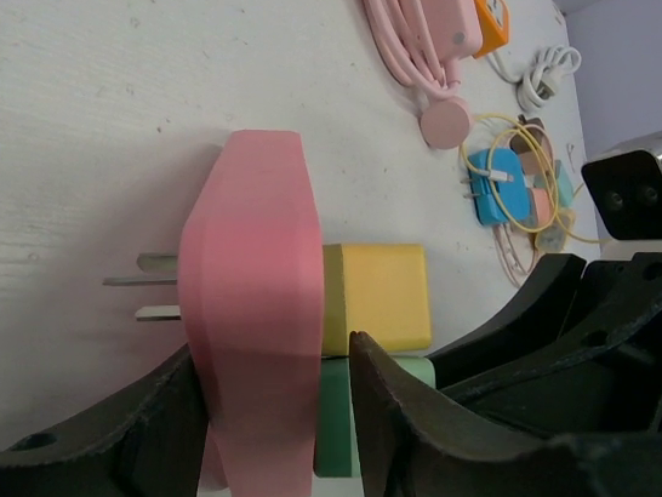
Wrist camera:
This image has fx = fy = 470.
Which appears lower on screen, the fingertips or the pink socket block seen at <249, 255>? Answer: The fingertips
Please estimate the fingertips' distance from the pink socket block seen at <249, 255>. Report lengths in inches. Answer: 2.0 inches
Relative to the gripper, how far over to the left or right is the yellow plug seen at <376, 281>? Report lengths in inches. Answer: Right by 1.3 inches
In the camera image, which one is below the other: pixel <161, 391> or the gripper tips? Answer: Pixel <161, 391>
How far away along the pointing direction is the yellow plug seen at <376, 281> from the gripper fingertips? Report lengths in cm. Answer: 3.0 centimeters
